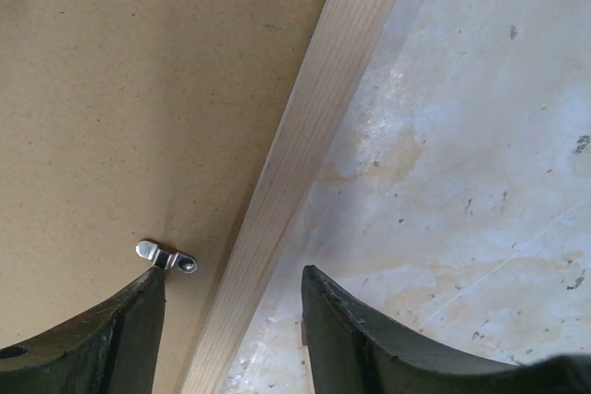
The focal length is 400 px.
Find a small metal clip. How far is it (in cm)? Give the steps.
Pixel: (166, 257)
Endpoints: (136, 247), (196, 269)
Apparent size = √((196 - 136)² + (269 - 247)²) = 64 px
Real size ≈ 2.3 cm
Distance = focal length · real size / apparent size = 400 · 2.3 / 64 = 14.4 cm
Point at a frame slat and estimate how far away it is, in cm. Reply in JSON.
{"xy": [296, 151], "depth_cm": 12.1}
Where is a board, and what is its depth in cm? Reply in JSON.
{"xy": [36, 115], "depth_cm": 12.6}
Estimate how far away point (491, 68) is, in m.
0.117
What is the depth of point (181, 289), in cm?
15.4
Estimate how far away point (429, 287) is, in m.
0.156
